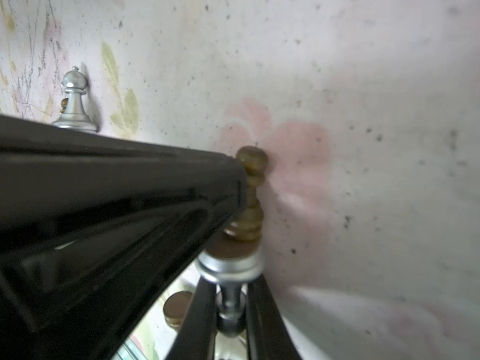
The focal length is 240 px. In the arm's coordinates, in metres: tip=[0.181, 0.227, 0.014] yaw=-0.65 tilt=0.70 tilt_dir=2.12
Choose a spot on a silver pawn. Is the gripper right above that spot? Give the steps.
Silver pawn: at (73, 120)
Where the gripper would land: (241, 270)
Error right in the picture ≈ -0.119 m
Error up in the picture ≈ 0.052 m
Picture right, in the arm's axes = (cos(yaw), sin(yaw)) = (cos(-0.65), sin(-0.65)) = (0.796, -0.605)
Picture up, in the arm's axes = (-sin(yaw), cos(yaw)) = (0.605, 0.796)
Move = error right × picture right + error up × picture up = -0.119 × (0.796, -0.605) + 0.052 × (0.605, 0.796) = (-0.063, 0.113) m
Target = tip + move = (0.181, 0.227) + (-0.063, 0.113) = (0.118, 0.340) m
Length of the move = √((-0.063)² + 0.113²) = 0.129 m
Lined up (within 0.02 m)? 0.129 ≥ 0.02, so no
